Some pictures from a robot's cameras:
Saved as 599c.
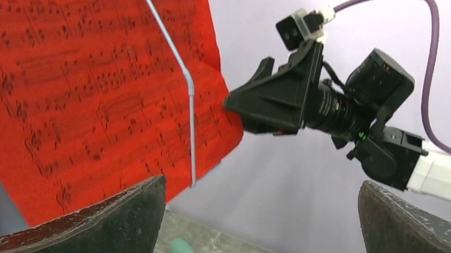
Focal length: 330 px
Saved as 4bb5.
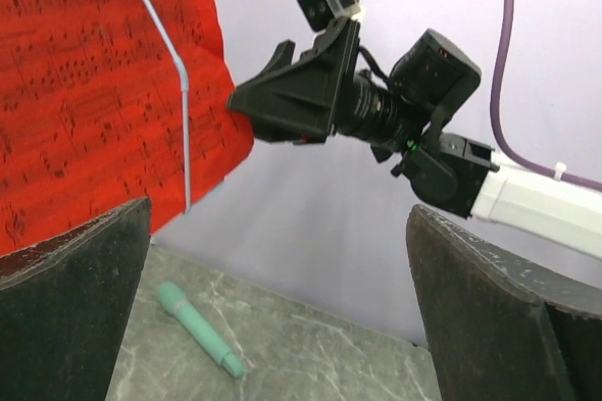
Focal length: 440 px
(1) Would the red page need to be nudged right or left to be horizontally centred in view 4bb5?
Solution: right
